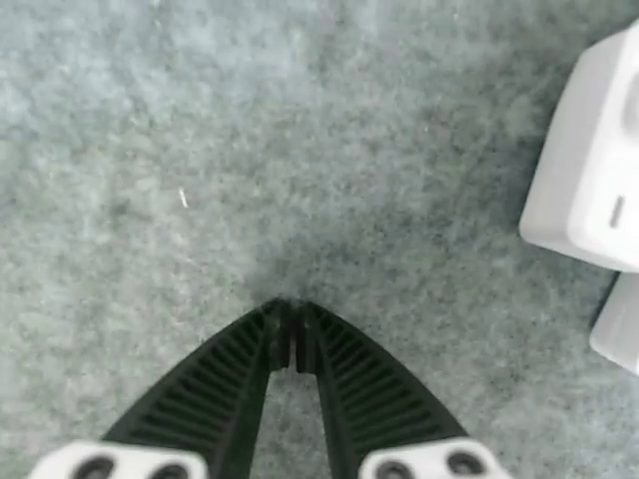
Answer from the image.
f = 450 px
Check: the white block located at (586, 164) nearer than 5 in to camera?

yep

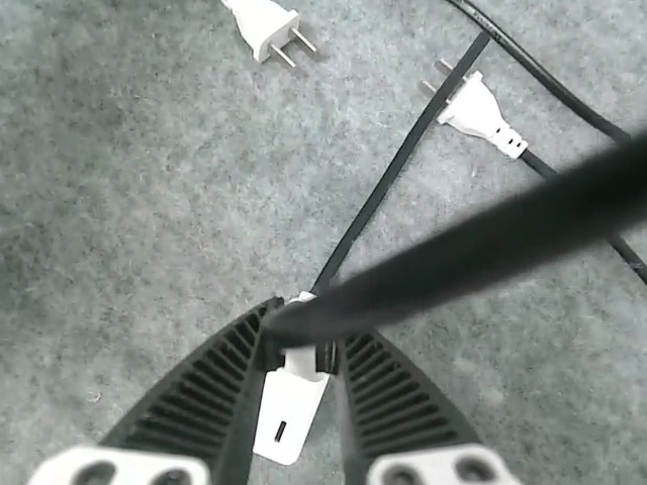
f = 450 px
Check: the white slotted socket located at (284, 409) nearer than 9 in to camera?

yep

